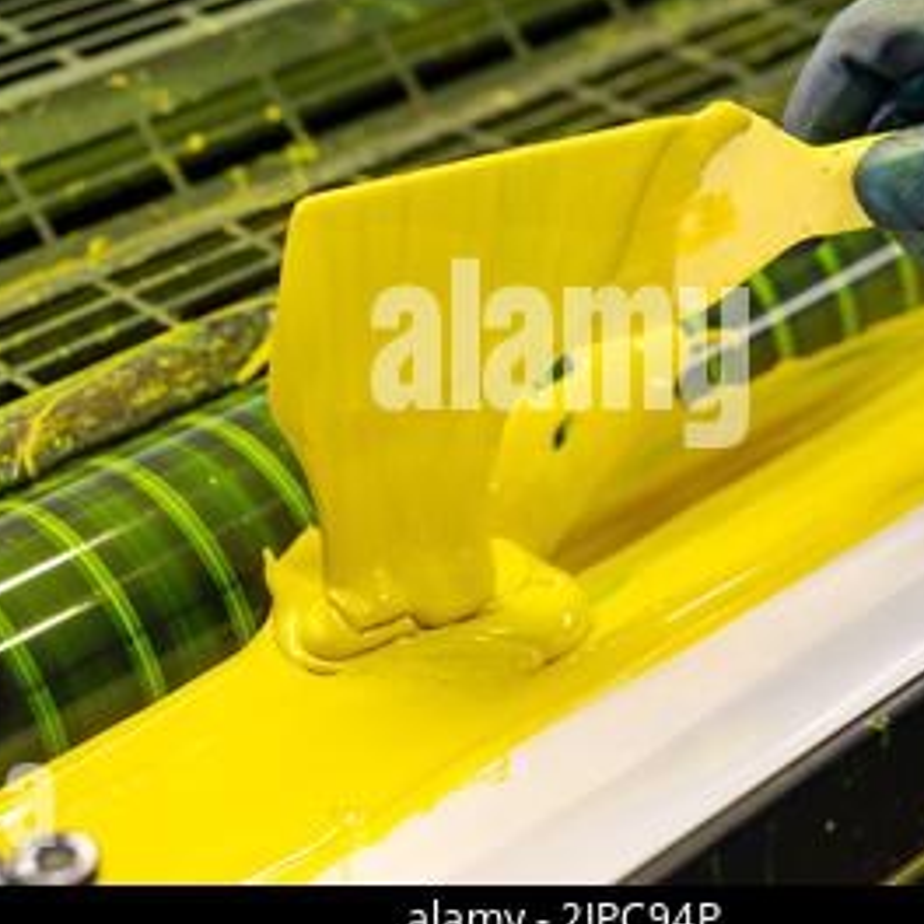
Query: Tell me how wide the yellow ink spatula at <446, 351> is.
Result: The yellow ink spatula at <446, 351>: about 4 in.
